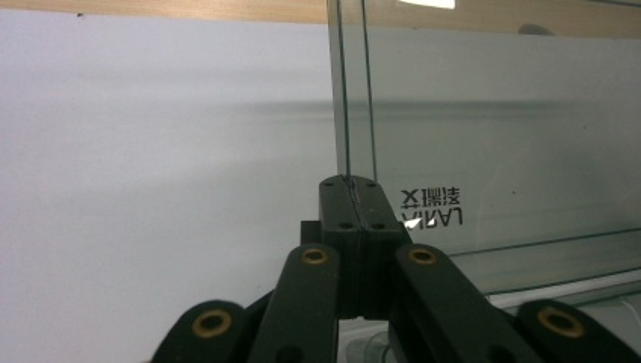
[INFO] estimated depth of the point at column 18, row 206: 0.13 m
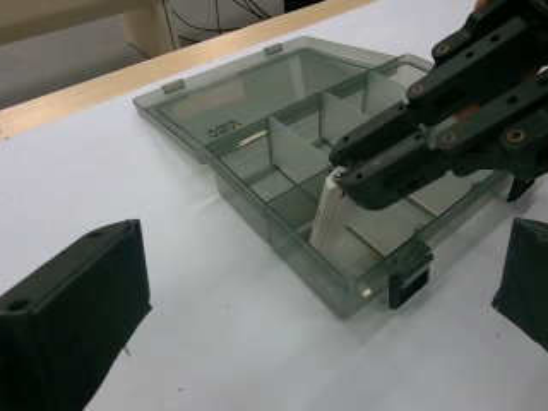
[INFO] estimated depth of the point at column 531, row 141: 0.12 m
